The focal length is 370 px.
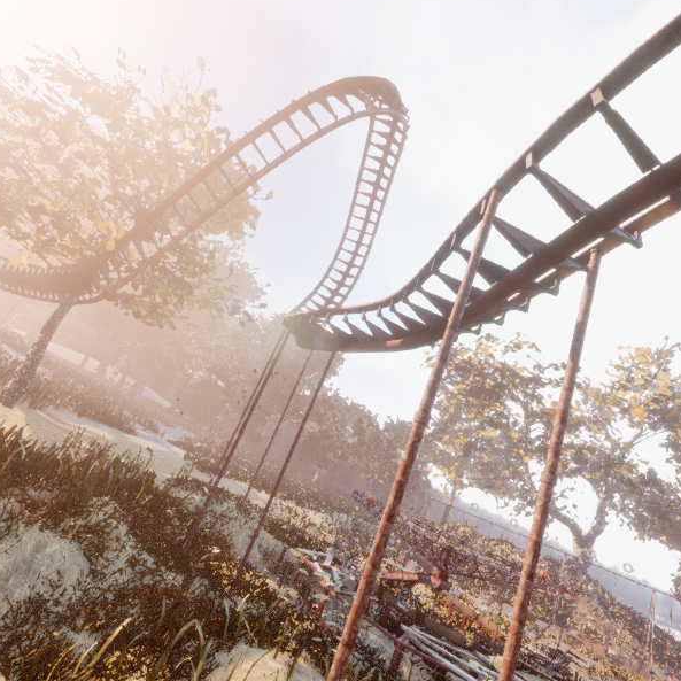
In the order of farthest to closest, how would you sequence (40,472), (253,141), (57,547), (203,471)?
(203,471) → (253,141) → (40,472) → (57,547)

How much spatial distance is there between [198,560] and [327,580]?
4857 millimetres

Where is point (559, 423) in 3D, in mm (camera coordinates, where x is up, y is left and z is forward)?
(-1213, -3198, 5338)

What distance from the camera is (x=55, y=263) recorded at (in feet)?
189

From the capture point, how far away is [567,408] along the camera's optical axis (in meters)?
5.40

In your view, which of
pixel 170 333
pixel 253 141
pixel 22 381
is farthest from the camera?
pixel 170 333

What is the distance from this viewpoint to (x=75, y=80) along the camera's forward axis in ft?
57.2

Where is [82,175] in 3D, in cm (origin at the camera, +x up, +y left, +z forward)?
(802, 1258, 1807)

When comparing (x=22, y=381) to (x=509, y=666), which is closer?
(x=509, y=666)

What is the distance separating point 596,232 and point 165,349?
65.6m

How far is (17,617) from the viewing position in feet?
23.0

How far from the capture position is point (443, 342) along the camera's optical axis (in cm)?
511

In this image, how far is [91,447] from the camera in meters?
18.3

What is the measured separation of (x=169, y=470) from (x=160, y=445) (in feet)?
34.9

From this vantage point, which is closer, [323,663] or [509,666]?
[509,666]

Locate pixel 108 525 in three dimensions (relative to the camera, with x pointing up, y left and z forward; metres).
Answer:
(-5.25, 6.57, 10.24)

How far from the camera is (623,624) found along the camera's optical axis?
33.7 meters

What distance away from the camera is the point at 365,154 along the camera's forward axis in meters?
23.5

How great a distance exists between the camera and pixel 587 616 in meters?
31.3

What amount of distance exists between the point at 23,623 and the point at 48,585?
32.4 inches

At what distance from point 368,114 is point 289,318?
9948mm

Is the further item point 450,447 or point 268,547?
point 450,447

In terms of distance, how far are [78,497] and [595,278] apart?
1325cm
